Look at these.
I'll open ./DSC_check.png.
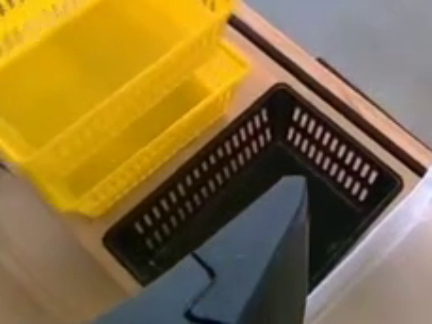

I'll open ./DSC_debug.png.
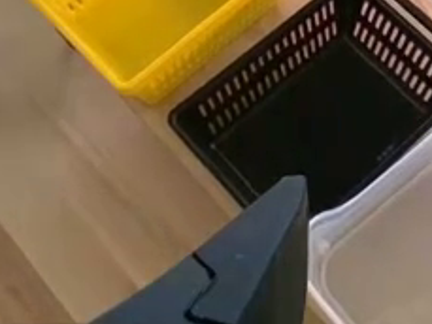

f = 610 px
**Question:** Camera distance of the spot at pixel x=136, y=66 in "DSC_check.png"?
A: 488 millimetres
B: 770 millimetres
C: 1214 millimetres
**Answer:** A

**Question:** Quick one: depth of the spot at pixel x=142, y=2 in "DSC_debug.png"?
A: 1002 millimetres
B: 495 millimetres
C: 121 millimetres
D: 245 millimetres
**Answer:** B

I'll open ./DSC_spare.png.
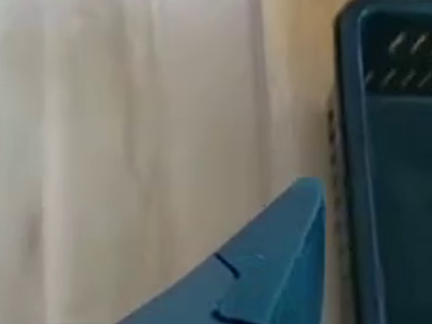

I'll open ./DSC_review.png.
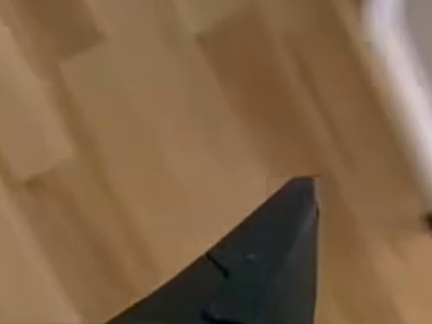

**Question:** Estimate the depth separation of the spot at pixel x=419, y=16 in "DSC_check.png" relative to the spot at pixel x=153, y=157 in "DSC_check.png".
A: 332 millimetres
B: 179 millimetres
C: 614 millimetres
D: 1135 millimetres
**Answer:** D

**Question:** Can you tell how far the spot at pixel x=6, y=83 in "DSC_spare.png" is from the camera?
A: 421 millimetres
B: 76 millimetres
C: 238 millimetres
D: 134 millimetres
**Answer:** C

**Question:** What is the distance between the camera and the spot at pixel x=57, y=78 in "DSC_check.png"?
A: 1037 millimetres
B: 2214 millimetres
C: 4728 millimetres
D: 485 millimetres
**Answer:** D

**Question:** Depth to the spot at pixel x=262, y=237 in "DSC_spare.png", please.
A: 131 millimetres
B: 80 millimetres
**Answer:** B

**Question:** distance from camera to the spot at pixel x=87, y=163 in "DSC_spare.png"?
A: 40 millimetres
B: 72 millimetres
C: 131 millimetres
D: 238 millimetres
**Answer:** D

